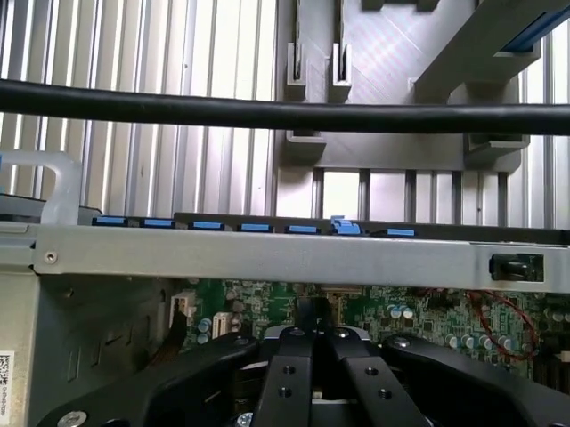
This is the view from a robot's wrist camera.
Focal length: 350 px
Operator: Please tell me the depth of the point at <376, 196> as seen from the camera. In cm, please.
Robot: 29.8 centimeters
Operator: What's the distance to the point at <326, 26> from the camera position in cm?
Robot: 30.0 centimeters
Operator: Compared with the point at <223, 74>, is the point at <69, 362> closer to the camera? Answer yes or no.
Robot: yes
Operator: Please compute the straight-line distance between the point at <69, 362> and the point at <215, 74>. In cm, please.
Robot: 24.8 centimeters
Operator: Find the difference in distance from the camera, the point at <149, 181> versus the point at <128, 229>. In cm, please.
Robot: 17.7 centimeters
Operator: Checking: how far is the point at <215, 74> from my camera right now in cm?
Robot: 30.6 centimeters
Operator: Measure how far the point at <376, 196> and the point at <128, 229> are from each other. In cm, please.
Robot: 22.1 centimeters
Operator: Say how far the point at <223, 74> is from the point at <149, 181>. In cm, please.
Robot: 11.4 centimeters
